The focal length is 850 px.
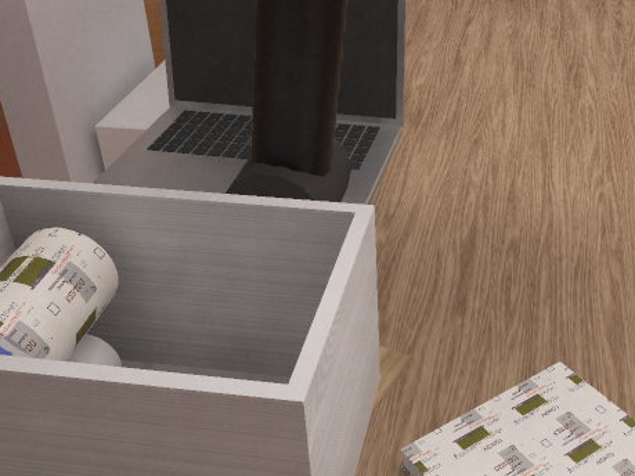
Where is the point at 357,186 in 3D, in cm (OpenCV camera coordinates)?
(4.5, -5.8, 95.2)

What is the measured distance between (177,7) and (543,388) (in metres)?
0.694

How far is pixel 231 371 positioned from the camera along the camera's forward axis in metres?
0.726

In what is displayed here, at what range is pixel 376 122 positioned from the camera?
108.0 centimetres

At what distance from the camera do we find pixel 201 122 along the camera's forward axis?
3.638 feet

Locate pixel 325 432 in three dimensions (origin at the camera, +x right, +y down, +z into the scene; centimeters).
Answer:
(0.5, 11.7, 51.5)

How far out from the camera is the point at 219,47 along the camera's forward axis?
1.101 meters

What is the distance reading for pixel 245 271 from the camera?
2.175 ft

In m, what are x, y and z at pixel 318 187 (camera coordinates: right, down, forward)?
(0.001, -0.043, 0.724)

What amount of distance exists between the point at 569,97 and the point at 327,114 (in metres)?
0.566

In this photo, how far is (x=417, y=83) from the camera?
47.56 inches

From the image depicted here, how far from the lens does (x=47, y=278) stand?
606mm

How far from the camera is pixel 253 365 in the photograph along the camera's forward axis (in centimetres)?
71.7

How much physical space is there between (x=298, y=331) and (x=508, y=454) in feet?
0.624

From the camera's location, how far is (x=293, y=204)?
0.623 m
